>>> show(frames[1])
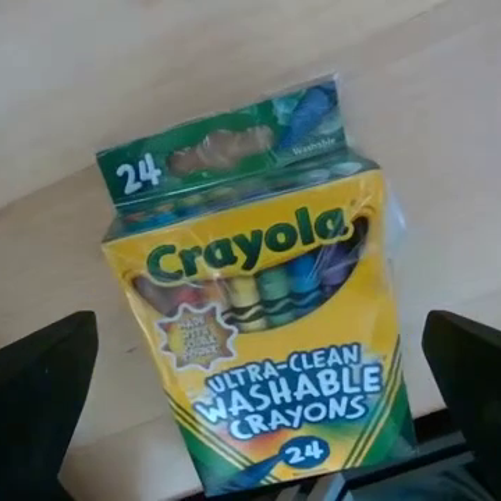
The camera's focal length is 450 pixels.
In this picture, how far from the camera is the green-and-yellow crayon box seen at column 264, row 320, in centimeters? 12.7 cm.
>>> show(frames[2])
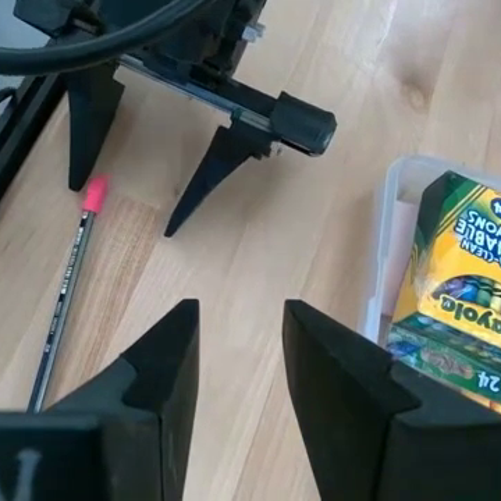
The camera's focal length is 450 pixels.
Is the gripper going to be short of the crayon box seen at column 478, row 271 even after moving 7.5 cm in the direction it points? Yes.
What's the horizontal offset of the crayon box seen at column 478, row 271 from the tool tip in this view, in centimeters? Right by 14.4 cm.
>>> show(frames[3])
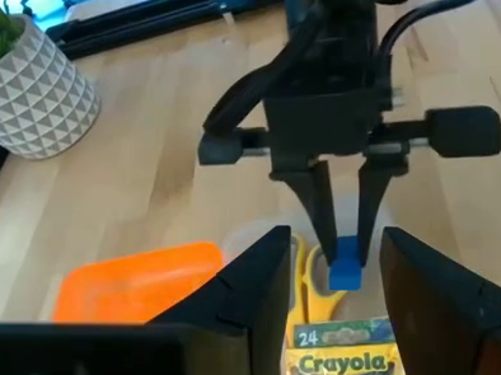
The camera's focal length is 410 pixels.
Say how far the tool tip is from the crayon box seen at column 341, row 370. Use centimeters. 16.4 cm.
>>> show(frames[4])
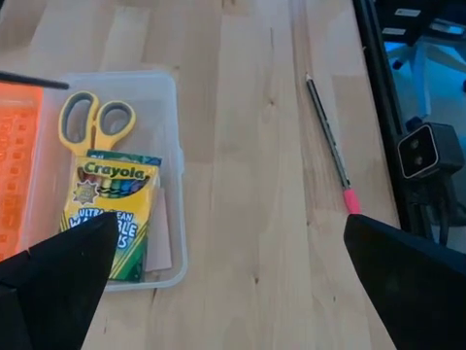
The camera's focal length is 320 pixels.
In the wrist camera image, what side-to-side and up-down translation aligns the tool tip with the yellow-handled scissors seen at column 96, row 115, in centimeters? Left by 12.3 cm and up by 0.5 cm.
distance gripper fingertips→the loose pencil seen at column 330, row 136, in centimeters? 27.9 cm.
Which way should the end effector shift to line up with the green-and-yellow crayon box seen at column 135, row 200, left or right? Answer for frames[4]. Left.
